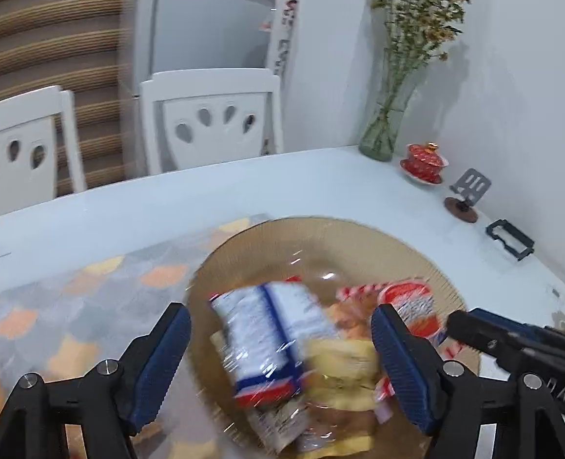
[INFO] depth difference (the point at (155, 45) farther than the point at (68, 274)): 0.487 meters
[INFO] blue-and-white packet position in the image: (267, 341)
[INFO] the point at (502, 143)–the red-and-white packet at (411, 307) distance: 0.582 meters
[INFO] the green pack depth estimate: Not in this picture
